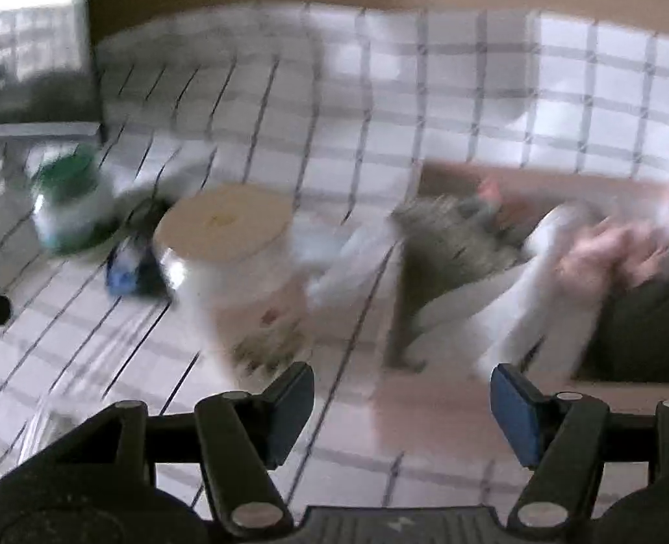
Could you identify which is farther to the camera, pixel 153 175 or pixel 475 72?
pixel 153 175

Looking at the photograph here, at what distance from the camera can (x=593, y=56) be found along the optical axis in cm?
30.6

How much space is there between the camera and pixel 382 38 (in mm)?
334

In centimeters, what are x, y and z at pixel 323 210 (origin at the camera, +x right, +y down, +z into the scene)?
(-0.9, -5.1, 40.3)

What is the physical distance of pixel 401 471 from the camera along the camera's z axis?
0.233 meters

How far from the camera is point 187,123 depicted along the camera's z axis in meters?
0.425

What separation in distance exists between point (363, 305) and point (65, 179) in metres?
0.261

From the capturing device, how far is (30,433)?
26.3 centimetres

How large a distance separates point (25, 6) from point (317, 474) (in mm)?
447

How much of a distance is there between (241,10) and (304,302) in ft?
0.865

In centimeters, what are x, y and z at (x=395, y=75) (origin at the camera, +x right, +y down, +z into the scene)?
(4.5, -15.5, 36.0)

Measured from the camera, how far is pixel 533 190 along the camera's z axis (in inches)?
12.99

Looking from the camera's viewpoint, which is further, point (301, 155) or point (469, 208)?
point (301, 155)

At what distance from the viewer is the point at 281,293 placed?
24.0 centimetres

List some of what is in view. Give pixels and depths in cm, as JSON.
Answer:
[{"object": "white cloth", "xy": [529, 301], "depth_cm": 22.3}, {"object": "checked tablecloth", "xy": [458, 79], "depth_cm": 35.2}, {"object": "white lidded tub", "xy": [230, 262], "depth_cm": 21.8}, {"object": "pink plush toy", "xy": [621, 256], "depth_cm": 21.8}]

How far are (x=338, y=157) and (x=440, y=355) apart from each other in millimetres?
227

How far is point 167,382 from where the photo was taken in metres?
0.291

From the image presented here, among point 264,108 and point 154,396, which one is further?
point 264,108
